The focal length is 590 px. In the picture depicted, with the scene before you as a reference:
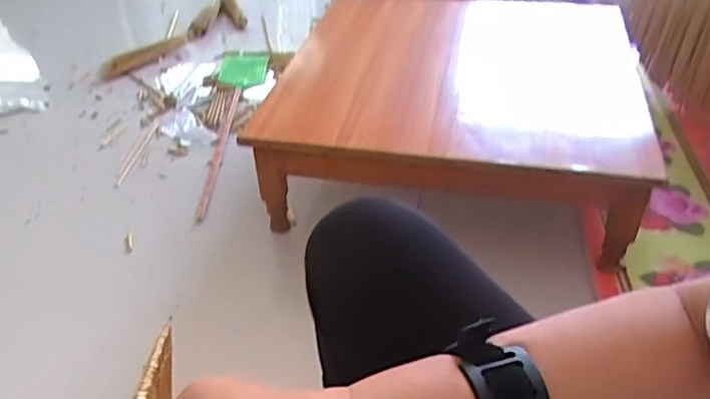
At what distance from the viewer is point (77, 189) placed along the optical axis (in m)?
1.275

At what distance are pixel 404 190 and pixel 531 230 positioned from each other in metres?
0.249

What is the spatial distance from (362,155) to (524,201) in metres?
0.293

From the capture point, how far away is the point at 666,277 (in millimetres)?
1093

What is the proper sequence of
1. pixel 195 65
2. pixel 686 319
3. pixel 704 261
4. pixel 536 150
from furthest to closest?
pixel 195 65 → pixel 704 261 → pixel 536 150 → pixel 686 319

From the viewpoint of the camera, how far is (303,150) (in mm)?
1013

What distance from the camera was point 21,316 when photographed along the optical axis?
1.029 metres

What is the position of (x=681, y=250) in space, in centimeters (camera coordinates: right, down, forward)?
(62.6, 9.7, 113.0)

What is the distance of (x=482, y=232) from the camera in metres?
1.106

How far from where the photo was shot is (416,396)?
271 millimetres

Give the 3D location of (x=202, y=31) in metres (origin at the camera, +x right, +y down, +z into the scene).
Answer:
(-0.469, -0.516, 1.808)

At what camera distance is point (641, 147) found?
97.2 centimetres

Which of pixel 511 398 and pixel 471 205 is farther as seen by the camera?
pixel 471 205

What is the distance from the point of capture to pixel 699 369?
30.0 centimetres

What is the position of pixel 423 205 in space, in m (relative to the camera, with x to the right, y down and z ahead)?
(0.125, 0.010, 1.074)

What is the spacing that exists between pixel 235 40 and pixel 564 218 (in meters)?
1.166

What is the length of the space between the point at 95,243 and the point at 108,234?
0.095 feet

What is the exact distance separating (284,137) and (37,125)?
84.0 centimetres

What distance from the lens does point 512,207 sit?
1.035 m

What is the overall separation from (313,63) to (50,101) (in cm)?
87.1

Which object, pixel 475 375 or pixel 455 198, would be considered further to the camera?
pixel 455 198

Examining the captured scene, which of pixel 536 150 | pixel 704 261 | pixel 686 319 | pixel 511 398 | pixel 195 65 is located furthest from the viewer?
pixel 195 65

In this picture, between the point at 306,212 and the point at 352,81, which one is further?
the point at 306,212
